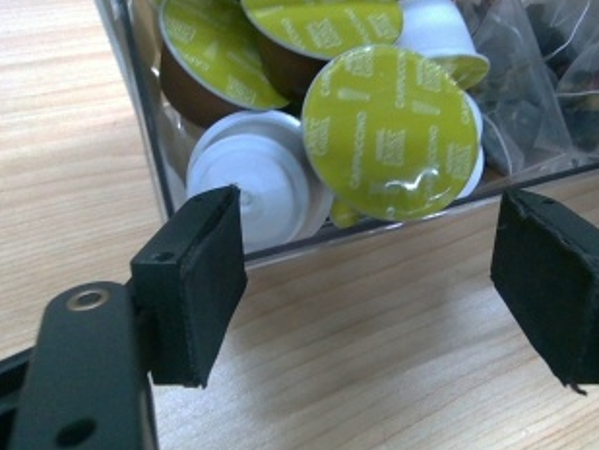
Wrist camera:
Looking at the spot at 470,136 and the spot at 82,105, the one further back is the spot at 82,105.
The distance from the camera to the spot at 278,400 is 163 mm.
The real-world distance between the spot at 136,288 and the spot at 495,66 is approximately 163 mm.
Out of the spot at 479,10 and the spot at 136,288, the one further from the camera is the spot at 479,10.
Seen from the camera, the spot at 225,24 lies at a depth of 150 mm.
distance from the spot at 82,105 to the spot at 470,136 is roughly 232 mm
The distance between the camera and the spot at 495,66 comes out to 167 mm.
